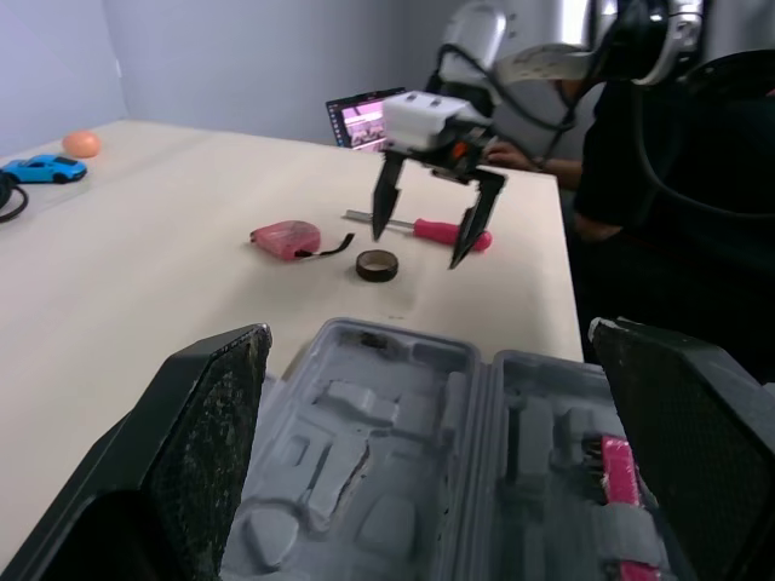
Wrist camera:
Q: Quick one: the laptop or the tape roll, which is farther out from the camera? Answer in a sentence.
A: Of the tape roll and the laptop, the more remote from the camera is the laptop.
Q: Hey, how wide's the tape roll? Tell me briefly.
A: The real width of the tape roll is roughly 0.039m.
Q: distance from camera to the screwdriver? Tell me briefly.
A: The screwdriver has a depth from the camera of 0.521m.
